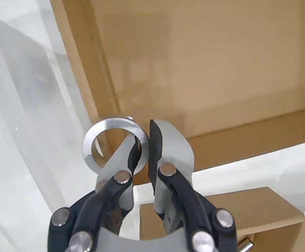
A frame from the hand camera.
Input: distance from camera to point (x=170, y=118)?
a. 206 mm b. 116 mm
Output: a
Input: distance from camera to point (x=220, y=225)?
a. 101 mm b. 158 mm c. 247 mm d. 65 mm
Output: d
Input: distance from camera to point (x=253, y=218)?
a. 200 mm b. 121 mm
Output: a
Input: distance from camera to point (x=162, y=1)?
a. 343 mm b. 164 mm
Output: b
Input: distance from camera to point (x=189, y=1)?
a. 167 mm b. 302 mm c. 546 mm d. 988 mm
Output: a
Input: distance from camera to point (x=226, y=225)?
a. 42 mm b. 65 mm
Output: b
